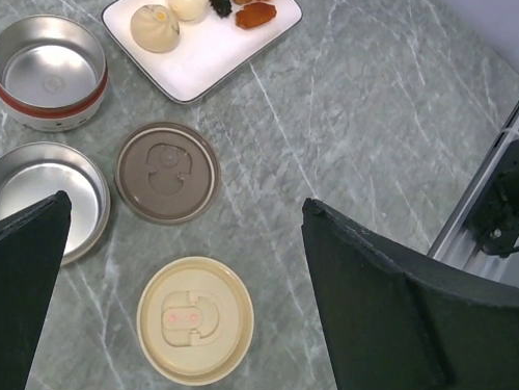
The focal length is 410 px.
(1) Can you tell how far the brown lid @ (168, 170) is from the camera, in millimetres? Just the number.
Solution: 453
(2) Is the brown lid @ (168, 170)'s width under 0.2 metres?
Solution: Yes.
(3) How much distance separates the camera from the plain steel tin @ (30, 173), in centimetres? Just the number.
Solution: 40.3
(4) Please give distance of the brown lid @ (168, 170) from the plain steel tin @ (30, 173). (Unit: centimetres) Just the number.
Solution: 14.3
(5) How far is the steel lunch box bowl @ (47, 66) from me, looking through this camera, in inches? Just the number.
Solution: 17.7
